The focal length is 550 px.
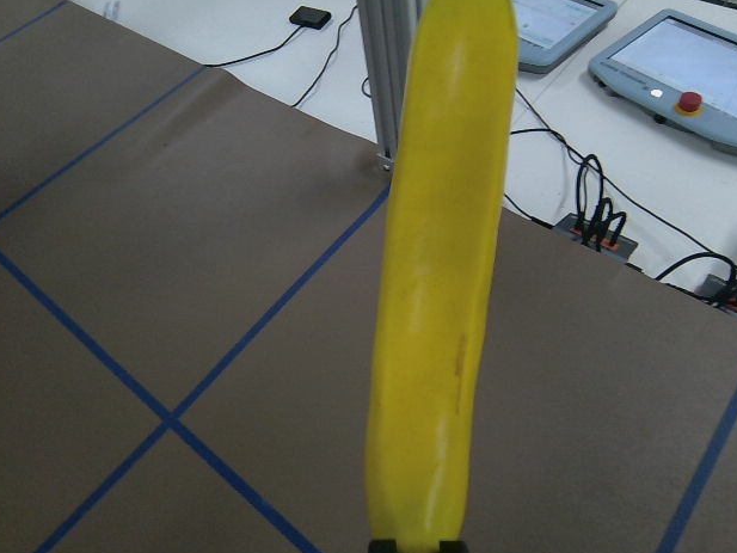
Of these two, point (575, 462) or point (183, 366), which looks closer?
point (575, 462)

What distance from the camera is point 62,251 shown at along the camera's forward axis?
2.181ft

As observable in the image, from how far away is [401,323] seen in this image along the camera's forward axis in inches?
6.89

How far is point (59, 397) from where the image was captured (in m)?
0.552

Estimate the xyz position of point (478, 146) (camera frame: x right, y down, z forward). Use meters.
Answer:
(0.034, -0.040, 0.169)

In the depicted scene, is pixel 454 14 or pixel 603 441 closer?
pixel 454 14

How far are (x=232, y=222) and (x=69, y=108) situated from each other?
38.5cm

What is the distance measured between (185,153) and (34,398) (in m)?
0.355

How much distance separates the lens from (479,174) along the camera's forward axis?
0.559 feet

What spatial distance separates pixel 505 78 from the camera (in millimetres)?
172

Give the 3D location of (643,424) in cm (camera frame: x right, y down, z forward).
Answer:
(23.5, 12.7, 47.1)

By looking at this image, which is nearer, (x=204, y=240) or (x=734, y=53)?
(x=204, y=240)

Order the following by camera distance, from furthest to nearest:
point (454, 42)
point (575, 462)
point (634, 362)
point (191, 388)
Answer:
point (191, 388) > point (634, 362) > point (575, 462) > point (454, 42)

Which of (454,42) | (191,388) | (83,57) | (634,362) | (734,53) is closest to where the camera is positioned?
(454,42)

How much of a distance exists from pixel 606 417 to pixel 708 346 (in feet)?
0.401

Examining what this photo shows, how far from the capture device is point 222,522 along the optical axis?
0.467 meters

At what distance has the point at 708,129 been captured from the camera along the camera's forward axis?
2.489 feet

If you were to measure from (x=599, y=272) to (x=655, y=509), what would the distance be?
22.6 cm

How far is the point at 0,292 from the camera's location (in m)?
0.639

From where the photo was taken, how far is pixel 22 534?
480 mm

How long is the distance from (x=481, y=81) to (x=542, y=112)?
75.2 cm

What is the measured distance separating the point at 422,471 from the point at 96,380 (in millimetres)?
494

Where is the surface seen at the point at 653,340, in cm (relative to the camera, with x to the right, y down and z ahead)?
(26.6, 6.0, 51.3)
